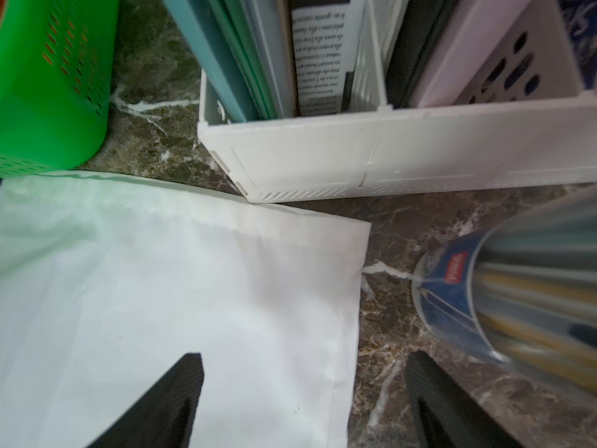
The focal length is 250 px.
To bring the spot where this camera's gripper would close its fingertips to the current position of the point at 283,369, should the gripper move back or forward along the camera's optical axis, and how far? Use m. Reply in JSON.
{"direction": "forward", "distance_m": 0.074}

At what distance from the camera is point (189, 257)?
0.611ft

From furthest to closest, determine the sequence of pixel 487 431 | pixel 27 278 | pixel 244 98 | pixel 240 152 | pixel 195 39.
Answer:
pixel 27 278 > pixel 240 152 > pixel 244 98 > pixel 195 39 > pixel 487 431

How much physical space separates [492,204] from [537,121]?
0.291 ft

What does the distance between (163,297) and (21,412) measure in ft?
0.381

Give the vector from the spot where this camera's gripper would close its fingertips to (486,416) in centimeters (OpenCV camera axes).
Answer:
(4.7, -0.5, -3.1)

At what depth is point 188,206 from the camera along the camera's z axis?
191mm

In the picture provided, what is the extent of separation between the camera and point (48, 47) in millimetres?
157

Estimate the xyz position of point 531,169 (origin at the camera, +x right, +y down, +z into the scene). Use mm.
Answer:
(146, -32, 155)

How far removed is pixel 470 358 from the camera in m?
0.164

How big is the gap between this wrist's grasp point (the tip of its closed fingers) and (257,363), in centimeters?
9.0

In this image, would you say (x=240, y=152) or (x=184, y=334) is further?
(x=184, y=334)

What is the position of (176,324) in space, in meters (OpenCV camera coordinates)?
(-0.087, 0.067, 0.179)

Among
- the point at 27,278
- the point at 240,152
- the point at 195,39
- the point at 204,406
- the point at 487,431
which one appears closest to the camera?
the point at 487,431

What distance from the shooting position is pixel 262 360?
0.171 metres

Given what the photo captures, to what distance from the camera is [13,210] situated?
0.207 meters

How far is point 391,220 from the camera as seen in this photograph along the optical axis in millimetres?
188

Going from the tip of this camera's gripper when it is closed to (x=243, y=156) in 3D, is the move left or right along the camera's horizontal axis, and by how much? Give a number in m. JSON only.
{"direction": "left", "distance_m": 0.031}

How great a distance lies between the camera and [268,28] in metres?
0.091

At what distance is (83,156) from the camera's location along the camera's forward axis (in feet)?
0.674

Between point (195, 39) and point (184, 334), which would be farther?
point (184, 334)

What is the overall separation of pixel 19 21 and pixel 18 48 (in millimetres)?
12

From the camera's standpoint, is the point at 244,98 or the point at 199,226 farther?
the point at 199,226

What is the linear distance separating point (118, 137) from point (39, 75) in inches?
2.86

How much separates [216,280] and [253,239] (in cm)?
3.9

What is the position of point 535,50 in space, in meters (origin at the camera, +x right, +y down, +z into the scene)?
(0.118, -0.080, 0.123)

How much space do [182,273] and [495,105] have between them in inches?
7.99
